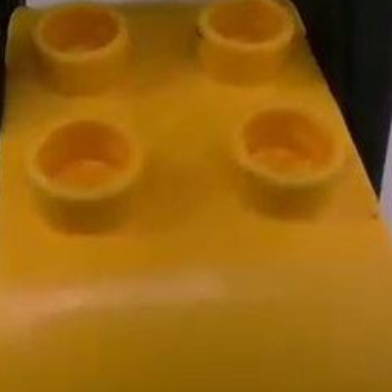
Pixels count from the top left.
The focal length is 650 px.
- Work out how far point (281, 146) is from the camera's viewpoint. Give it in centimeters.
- 6.1 cm
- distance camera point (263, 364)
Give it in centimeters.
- 5.3 cm
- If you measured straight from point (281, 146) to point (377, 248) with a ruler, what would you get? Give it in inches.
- 0.5 in
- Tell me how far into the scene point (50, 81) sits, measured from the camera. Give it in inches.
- 2.5 in
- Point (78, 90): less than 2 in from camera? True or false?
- False
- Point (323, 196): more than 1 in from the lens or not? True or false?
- True
